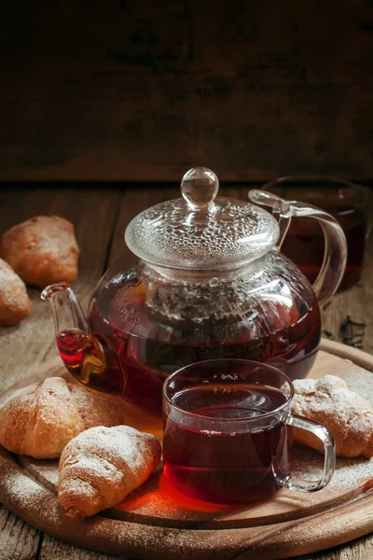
How long is the glass teapot at pixel 198,293 in actual size? Round it. Answer: 7 inches
Let me know the length of the teapot lid at pixel 201,229. Round it. Answer: 4 inches
Find the true width of the glass tea cup at pixel 234,432. Round it. Answer: 4 inches
